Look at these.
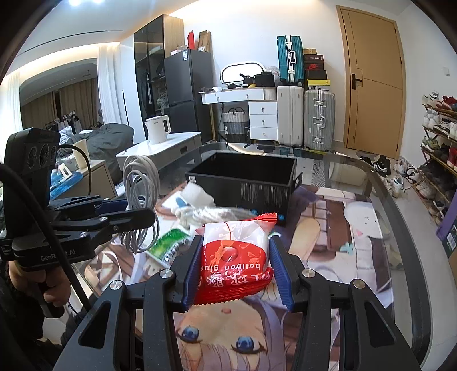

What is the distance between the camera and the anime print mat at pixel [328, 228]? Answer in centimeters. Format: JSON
{"result_cm": 25.8}
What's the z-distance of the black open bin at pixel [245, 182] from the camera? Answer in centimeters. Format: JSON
{"result_cm": 25.5}
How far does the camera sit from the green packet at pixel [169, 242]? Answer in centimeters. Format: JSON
{"result_cm": 23.4}
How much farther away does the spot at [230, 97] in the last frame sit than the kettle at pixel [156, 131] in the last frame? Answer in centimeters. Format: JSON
{"result_cm": 63.0}
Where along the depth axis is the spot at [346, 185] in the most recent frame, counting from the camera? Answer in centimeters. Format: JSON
{"result_cm": 37.3}
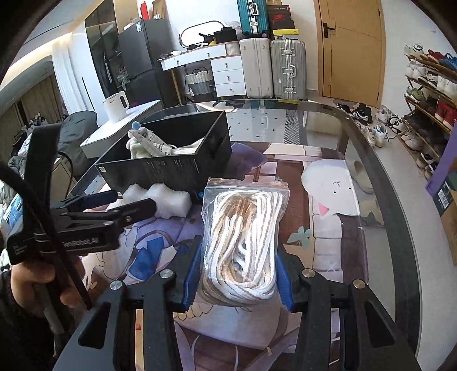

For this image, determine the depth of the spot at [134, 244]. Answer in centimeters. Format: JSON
{"result_cm": 18.2}
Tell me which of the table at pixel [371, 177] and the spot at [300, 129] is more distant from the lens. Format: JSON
{"result": "spot at [300, 129]"}
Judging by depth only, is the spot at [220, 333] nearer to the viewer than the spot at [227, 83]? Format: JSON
{"result": true}
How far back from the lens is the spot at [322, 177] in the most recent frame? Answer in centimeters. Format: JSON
{"result_cm": 22.0}
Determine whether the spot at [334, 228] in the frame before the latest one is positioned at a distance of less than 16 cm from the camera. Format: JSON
{"result": false}
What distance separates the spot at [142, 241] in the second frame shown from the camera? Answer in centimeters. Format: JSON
{"result_cm": 18.5}
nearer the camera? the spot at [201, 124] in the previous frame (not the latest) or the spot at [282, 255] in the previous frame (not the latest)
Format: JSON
{"result": "spot at [282, 255] in the previous frame (not the latest)"}
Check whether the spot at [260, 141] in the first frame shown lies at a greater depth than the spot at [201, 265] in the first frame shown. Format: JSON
{"result": true}
